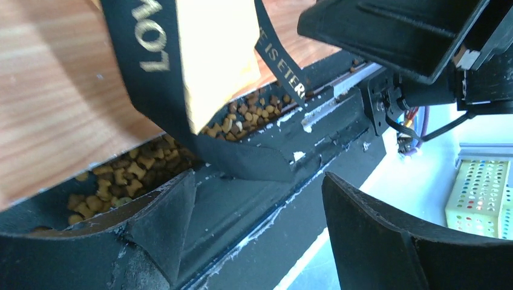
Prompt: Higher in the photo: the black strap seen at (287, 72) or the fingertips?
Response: In the photo, the black strap seen at (287, 72) appears higher than the fingertips.

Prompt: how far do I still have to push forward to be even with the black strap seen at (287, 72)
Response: About 10.1 cm, forward only.

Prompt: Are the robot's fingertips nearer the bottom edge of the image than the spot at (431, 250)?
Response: No.

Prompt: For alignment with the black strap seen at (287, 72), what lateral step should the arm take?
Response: Around 2.3 cm to the right.

